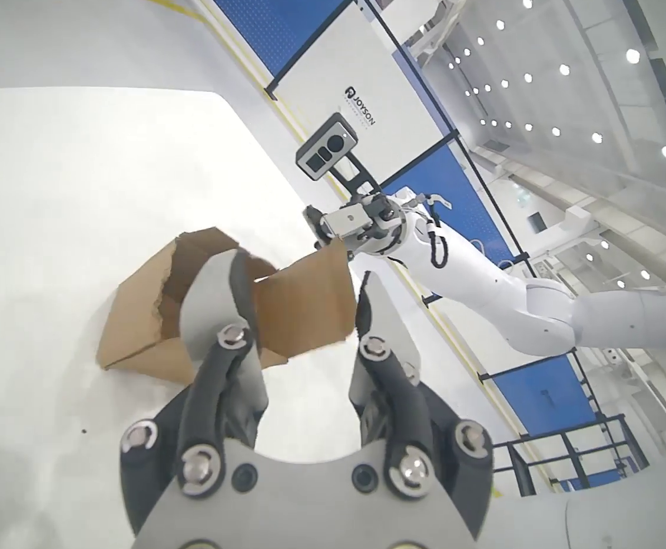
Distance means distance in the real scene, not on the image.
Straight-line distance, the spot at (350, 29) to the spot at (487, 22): four hundred twelve centimetres.
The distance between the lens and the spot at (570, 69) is four hundred sixteen centimetres.
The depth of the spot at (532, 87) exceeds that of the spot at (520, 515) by four hundred fifty-nine centimetres.
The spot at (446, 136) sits two hundred fifty-six centimetres from the camera.
